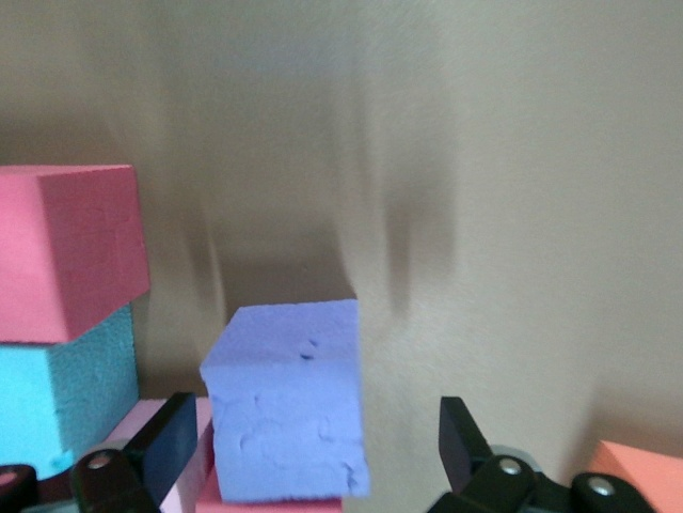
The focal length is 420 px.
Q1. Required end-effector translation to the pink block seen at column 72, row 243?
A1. 8.8 cm left, 7.0 cm up, 1.0 cm back

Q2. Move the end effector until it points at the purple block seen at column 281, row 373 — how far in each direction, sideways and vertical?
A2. 1.1 cm left, 2.6 cm up

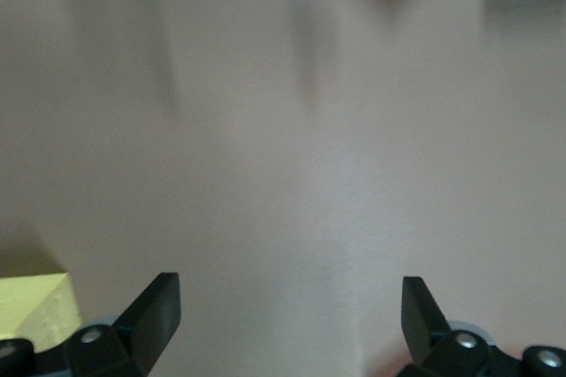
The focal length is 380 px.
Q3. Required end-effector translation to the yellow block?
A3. 17.7 cm left, 5.4 cm down, 8.7 cm forward

